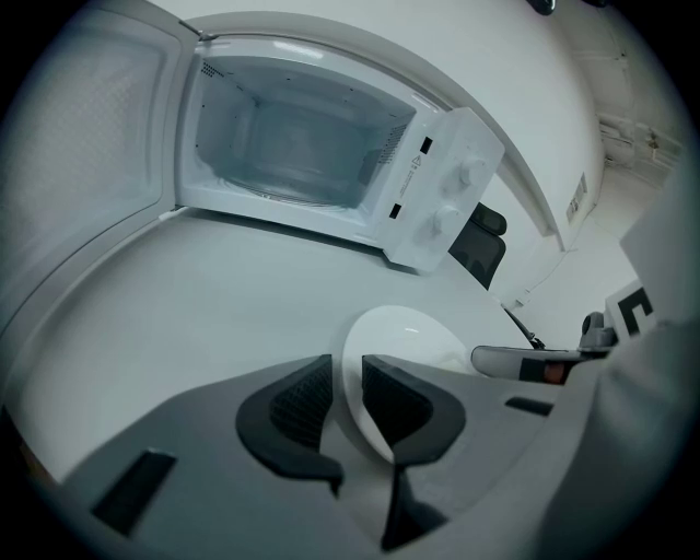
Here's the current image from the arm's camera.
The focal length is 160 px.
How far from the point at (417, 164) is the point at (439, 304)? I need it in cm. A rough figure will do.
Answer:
approx. 21 centimetres
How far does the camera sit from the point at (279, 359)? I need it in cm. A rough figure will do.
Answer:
approx. 10 centimetres
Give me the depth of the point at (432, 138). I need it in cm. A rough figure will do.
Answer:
approx. 17 centimetres
